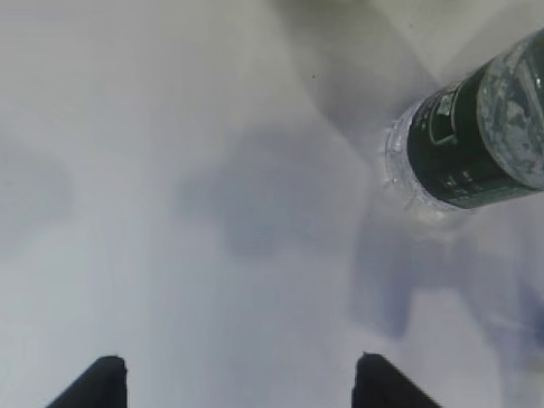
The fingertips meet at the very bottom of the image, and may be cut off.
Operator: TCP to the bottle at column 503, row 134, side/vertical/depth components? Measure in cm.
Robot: right: 9.1; up: 4.1; forward: 9.3
